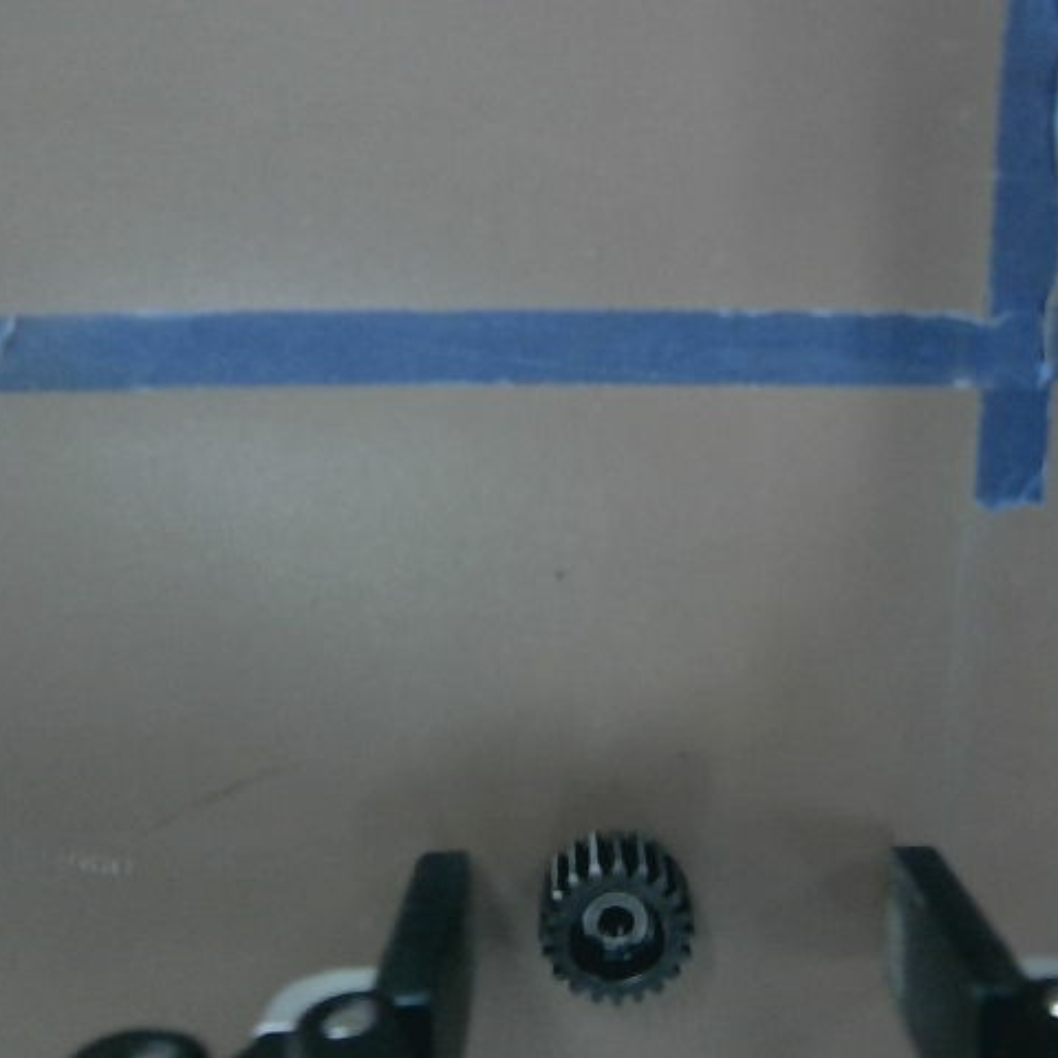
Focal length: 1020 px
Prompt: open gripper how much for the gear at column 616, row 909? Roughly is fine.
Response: 2 cm wide.

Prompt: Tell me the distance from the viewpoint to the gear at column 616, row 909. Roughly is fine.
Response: Around 15 cm.

